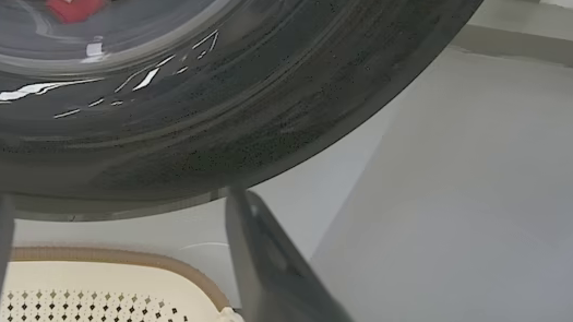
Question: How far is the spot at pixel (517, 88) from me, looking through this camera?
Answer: 53.5 inches

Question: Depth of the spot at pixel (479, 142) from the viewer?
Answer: 45.5 inches

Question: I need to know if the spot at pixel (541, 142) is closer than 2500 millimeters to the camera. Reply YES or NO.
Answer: YES

